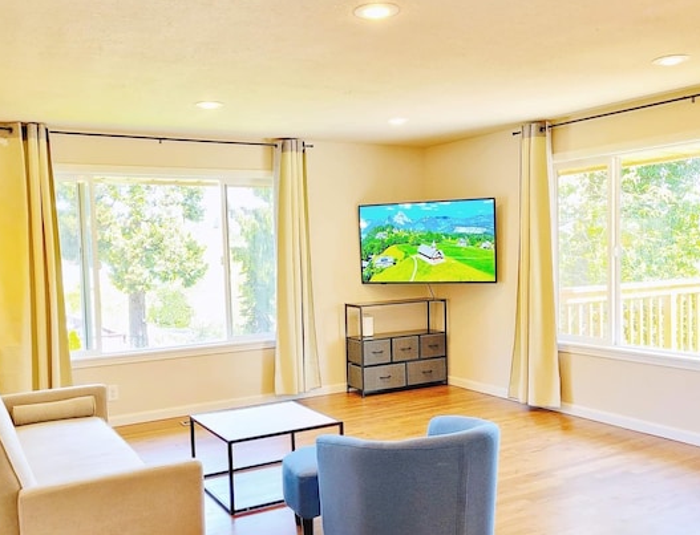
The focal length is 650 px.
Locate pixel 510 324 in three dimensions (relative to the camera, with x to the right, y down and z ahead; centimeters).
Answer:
(145, 52, 593)

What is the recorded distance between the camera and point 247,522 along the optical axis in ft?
10.9

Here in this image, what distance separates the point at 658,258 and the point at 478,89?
6.36ft

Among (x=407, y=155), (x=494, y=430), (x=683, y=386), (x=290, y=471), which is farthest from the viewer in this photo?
(x=407, y=155)

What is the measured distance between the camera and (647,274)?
5.02 meters

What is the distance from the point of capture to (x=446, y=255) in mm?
6075

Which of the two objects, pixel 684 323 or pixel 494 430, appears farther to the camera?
pixel 684 323

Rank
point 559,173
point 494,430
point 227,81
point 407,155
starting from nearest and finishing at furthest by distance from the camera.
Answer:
point 494,430 < point 227,81 < point 559,173 < point 407,155

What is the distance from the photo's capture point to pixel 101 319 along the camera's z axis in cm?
527

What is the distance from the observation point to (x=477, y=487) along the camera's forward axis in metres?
2.43

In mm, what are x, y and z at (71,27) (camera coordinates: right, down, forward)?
(-1194, -1028, 2768)

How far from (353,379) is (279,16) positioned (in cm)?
412

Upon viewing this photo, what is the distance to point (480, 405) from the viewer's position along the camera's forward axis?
5.71 m

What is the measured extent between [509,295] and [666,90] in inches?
84.2

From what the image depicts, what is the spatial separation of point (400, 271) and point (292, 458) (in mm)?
3261

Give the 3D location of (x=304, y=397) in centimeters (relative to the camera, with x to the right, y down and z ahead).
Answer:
(-43, 123, 607)

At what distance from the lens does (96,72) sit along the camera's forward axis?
3.48m

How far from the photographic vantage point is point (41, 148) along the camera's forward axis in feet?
15.7

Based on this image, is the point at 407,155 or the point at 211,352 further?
the point at 407,155

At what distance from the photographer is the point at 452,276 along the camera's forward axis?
606 cm

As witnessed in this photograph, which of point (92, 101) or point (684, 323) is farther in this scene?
point (684, 323)

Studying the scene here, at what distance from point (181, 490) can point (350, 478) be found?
676 mm

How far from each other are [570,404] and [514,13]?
354cm
